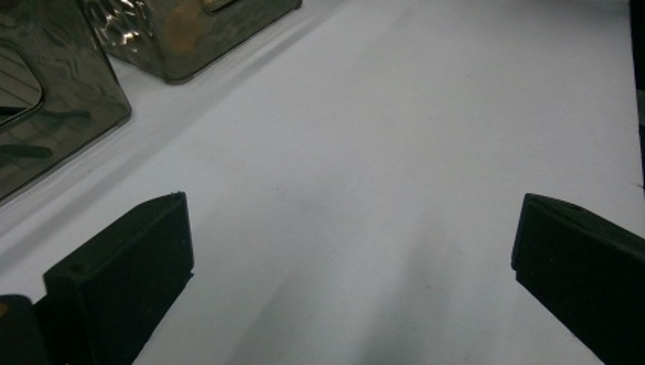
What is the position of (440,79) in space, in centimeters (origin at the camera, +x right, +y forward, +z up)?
(8.3, 23.1, 7.2)

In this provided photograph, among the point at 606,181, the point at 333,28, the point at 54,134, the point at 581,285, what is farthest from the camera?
the point at 333,28

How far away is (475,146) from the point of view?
19.1 cm

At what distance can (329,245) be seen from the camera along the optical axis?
0.146 metres

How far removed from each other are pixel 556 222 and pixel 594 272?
1.1 cm

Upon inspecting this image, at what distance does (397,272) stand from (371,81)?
0.137 m

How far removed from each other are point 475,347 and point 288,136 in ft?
0.438

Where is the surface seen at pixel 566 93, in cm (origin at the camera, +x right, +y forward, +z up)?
(17.1, 22.9, 6.3)

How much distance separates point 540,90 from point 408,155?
0.414 feet

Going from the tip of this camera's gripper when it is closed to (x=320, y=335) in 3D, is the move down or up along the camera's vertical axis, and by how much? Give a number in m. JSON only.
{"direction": "down", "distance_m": 0.049}

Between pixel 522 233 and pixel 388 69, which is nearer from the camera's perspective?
pixel 522 233

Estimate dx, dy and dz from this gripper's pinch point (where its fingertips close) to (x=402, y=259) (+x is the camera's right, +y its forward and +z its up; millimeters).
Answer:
(25, 30, -26)

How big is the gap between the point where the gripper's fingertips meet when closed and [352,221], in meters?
0.042

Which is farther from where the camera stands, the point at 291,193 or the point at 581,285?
the point at 291,193

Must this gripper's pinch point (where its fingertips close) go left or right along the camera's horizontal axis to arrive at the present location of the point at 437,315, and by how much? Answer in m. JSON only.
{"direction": "right", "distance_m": 0.035}

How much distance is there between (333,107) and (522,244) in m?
0.148

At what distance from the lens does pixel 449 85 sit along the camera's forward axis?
0.228 m

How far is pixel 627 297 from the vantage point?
61 mm

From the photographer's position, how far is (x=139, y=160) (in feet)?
0.557

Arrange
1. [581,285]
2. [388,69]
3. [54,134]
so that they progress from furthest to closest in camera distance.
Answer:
[388,69], [54,134], [581,285]

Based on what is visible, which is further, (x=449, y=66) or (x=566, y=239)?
(x=449, y=66)

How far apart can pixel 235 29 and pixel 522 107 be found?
201mm

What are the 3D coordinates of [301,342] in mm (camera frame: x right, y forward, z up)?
(-8, 120, -59)

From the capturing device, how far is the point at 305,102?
207 millimetres

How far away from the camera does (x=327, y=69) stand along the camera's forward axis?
231 mm

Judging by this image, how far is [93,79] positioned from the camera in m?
0.160

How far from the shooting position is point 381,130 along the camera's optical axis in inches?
7.67
